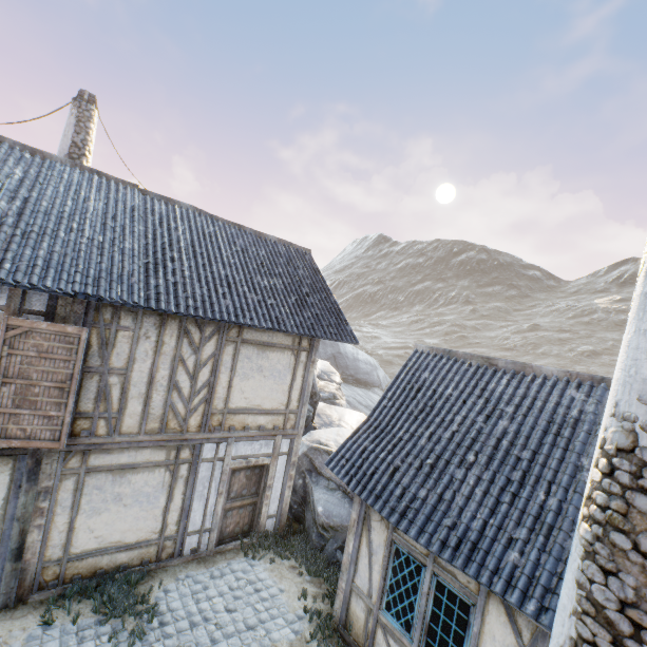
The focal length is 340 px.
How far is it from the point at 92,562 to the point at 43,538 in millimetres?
1131

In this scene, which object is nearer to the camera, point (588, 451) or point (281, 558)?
point (588, 451)

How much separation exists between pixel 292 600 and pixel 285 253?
370 inches

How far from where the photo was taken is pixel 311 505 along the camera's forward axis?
32.7 ft

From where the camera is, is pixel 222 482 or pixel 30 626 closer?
pixel 30 626

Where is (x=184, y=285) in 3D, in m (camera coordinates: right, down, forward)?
(-3.10, -0.84, 7.47)

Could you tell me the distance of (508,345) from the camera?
5849cm

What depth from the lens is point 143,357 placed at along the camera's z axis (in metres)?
7.05

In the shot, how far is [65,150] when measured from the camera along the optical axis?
418 inches

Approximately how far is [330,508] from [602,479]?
295 inches

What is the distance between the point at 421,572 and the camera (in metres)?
5.74

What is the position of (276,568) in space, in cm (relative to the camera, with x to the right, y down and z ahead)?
(-118, 607, 835)

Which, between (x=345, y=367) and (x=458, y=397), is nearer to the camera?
(x=458, y=397)

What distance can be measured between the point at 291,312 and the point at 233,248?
270 cm

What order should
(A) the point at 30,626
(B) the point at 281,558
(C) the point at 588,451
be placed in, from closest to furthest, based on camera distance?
(C) the point at 588,451 < (A) the point at 30,626 < (B) the point at 281,558

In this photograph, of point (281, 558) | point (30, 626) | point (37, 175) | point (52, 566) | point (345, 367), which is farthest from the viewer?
point (345, 367)

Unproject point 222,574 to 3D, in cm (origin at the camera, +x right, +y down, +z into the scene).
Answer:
(-236, 584, 782)

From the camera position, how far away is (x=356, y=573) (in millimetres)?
6801

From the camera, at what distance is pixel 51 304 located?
6030 millimetres

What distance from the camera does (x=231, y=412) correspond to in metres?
8.35

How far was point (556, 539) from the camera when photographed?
457cm

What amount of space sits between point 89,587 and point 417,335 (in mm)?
65395

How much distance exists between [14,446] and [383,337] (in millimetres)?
62817
